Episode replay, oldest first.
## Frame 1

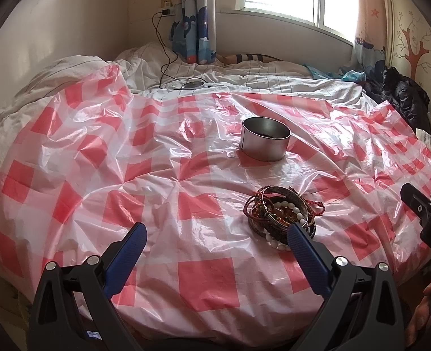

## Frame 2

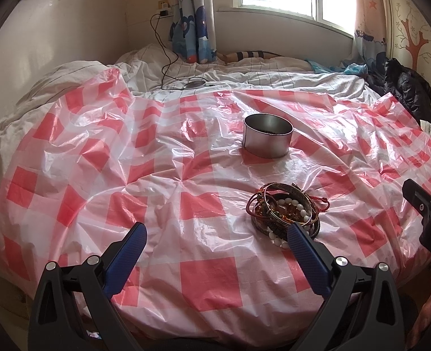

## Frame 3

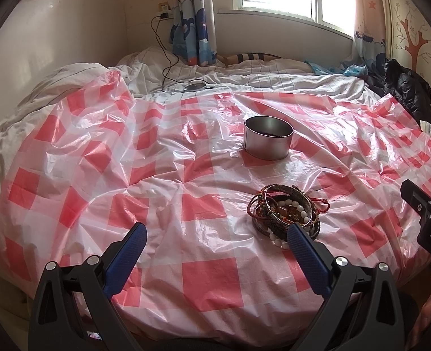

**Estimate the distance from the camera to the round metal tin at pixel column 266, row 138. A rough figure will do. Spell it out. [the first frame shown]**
Eleven inches

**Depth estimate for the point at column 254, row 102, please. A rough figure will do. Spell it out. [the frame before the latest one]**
Nineteen inches

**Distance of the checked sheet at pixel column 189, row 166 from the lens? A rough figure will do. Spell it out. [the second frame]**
Twelve inches

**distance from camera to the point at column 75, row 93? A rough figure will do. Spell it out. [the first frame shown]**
Ten inches

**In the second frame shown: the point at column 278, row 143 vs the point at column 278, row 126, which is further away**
The point at column 278, row 126

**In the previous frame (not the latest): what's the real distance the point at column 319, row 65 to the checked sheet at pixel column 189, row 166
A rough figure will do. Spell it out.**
Forty-seven inches

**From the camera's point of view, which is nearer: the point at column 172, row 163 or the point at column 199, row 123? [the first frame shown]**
The point at column 172, row 163

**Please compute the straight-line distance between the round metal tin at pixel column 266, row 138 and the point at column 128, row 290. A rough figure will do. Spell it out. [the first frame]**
Twelve inches

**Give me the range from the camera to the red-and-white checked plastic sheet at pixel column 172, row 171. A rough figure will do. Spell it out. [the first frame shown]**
Twelve inches

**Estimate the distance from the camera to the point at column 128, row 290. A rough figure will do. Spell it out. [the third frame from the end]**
Five inches

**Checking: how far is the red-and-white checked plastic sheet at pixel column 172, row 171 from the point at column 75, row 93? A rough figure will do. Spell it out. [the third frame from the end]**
Eleven inches

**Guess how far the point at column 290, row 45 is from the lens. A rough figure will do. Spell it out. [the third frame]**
Thirty-five inches

